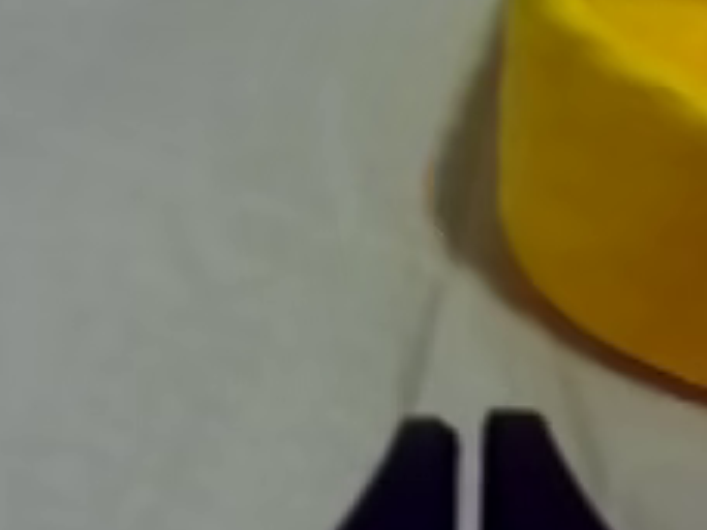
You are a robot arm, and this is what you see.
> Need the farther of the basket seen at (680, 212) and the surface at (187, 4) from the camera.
the surface at (187, 4)
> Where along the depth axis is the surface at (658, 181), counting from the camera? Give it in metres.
around 0.286 m
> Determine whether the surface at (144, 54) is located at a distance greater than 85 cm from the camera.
no
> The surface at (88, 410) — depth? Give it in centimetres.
around 30.6 cm
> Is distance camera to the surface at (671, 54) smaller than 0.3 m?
no
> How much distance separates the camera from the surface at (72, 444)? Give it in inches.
around 11.8 in
